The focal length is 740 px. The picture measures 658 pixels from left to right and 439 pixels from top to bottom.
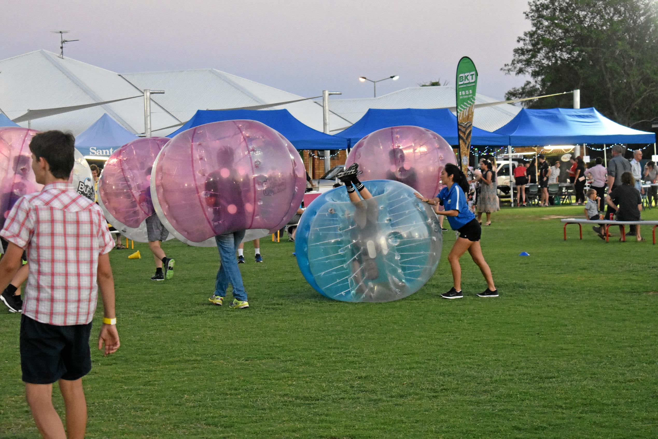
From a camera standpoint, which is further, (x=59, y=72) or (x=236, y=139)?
(x=59, y=72)

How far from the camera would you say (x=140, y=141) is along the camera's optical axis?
10.3m

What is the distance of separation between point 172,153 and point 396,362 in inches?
124

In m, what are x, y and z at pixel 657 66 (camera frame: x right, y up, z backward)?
(22.07, 10.29, -49.91)

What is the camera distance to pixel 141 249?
1561 centimetres

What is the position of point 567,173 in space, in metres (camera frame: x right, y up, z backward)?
(11.10, 2.15, -34.53)

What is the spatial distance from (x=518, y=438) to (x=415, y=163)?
881 centimetres

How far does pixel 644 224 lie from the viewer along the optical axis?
13852 millimetres

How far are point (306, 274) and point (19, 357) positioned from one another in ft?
10.8

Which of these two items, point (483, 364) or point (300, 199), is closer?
point (483, 364)

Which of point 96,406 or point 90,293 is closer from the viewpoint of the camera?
point 90,293

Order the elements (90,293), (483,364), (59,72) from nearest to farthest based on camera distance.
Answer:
(90,293), (483,364), (59,72)

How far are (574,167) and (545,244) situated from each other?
14.3m

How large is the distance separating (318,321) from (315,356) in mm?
1428

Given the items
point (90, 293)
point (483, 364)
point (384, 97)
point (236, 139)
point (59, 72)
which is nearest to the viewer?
point (90, 293)

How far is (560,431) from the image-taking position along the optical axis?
13.4 ft

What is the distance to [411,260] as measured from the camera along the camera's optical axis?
7906mm

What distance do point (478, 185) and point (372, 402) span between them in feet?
49.8

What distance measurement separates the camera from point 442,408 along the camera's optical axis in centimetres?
453

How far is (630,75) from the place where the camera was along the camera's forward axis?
1933 inches

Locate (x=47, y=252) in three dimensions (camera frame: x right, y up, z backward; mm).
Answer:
(-1278, -150, -3369)

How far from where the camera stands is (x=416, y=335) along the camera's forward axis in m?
6.59

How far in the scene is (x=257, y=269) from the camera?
11.6 meters
